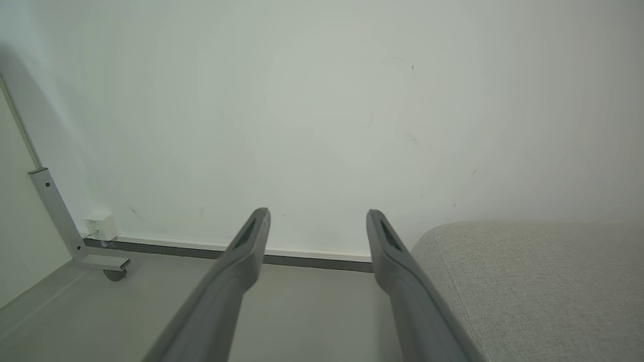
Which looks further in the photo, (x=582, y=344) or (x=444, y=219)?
(x=444, y=219)

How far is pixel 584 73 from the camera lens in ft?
1.55

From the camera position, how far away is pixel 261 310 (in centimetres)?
67.5

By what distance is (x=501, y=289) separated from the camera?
285 mm

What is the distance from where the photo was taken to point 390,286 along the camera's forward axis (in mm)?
80

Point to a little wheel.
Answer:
(114, 275)

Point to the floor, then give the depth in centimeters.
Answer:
(302, 311), 67.0 centimeters

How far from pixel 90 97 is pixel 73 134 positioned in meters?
0.16

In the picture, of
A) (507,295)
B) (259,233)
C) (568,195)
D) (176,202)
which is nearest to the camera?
(259,233)

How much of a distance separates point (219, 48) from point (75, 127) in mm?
560

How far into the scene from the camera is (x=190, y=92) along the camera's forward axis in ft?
2.05

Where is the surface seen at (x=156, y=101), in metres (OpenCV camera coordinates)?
(-0.446, -0.268, 0.648)

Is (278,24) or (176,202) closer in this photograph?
(278,24)

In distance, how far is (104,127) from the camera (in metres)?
0.71

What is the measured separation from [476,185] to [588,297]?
41.1cm

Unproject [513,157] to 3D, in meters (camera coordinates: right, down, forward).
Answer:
(0.457, -0.104, 0.571)

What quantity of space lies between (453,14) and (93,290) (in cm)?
121.1

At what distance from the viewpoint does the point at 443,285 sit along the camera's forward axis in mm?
336

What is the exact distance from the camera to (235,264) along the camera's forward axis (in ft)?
0.26
